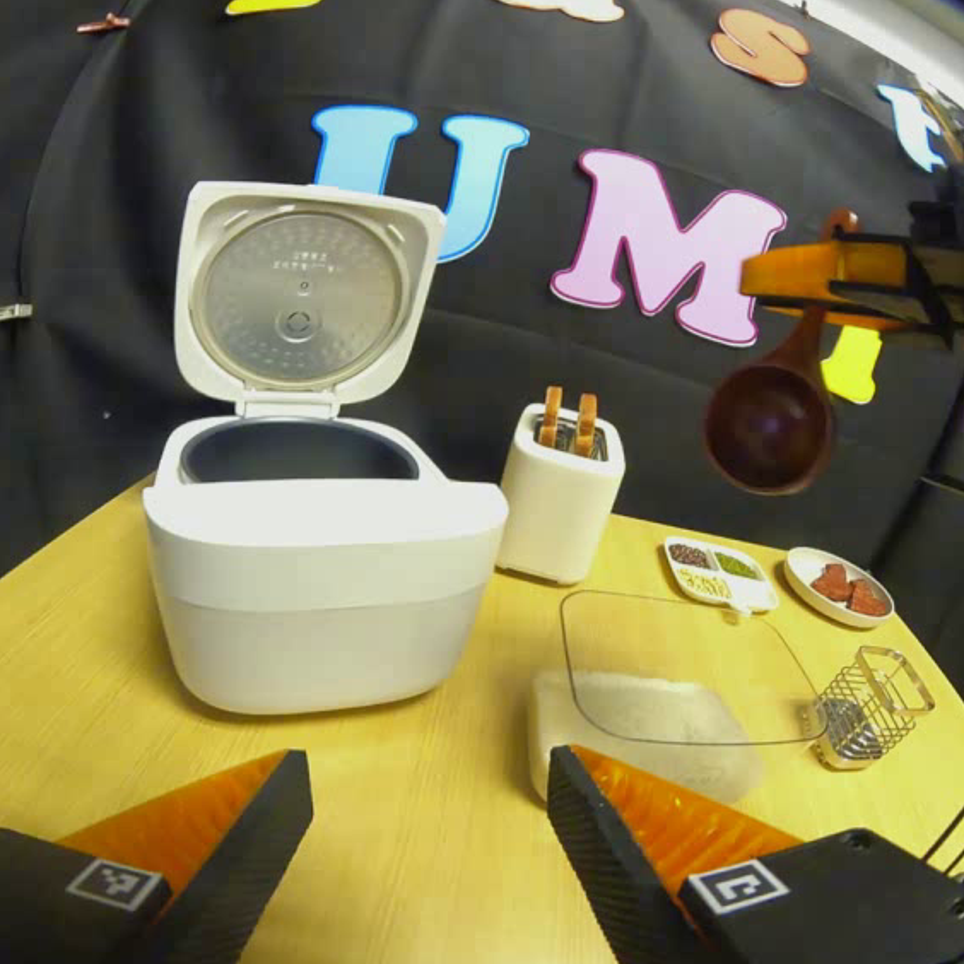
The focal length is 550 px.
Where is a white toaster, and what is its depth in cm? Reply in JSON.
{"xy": [561, 491], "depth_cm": 53.2}
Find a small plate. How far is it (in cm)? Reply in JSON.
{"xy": [841, 587], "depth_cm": 63.7}
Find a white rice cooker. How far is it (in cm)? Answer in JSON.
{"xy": [318, 587], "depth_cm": 29.0}
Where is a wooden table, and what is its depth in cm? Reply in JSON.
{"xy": [60, 691], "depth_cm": 32.7}
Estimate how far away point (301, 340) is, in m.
0.482
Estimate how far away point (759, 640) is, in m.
0.523
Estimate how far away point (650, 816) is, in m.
0.102
